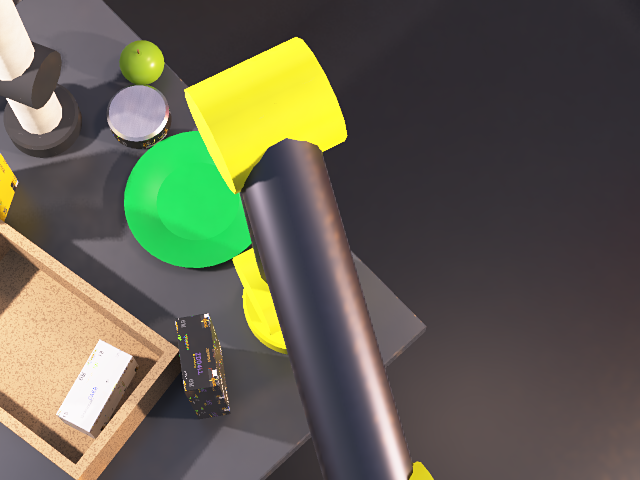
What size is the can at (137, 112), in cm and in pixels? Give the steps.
Physical span ≈ 8.8 cm
Edge pixels: (129, 86), (149, 146)
Span in pixels = √((149 - 129)² + (146 - 86)²) = 63 px
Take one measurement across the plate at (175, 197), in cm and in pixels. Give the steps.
Physical span ≈ 18.7 cm
Edge pixels: (146, 152), (218, 263)
Span in pixels = √((218 - 146)² + (263 - 152)²) = 132 px
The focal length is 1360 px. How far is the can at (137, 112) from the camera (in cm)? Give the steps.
Depth = focal length × physical span / span in pixels = 1360 × 8.8 / 63 = 190.0 cm
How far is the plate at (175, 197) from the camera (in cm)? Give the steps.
Depth = focal length × physical span / span in pixels = 1360 × 18.7 / 132 = 192.7 cm
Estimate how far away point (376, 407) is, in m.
1.20
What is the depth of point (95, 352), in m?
1.71
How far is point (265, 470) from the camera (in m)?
1.71
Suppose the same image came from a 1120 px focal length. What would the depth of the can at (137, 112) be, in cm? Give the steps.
Depth = focal length × physical span / span in pixels = 1120 × 8.8 / 63 = 156.4 cm
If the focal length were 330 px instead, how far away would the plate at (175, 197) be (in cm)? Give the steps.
Depth = focal length × physical span / span in pixels = 330 × 18.7 / 132 = 46.8 cm
